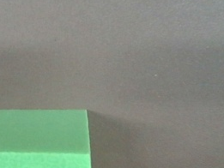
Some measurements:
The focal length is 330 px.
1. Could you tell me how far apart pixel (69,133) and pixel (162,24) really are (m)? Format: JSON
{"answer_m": 0.076}
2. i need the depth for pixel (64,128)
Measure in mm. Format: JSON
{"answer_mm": 148}
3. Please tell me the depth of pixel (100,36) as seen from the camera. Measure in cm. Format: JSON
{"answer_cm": 17.5}
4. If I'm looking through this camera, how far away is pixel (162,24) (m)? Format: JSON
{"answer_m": 0.177}
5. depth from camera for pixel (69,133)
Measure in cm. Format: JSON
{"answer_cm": 14.1}
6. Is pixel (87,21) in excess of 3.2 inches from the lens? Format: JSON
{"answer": true}
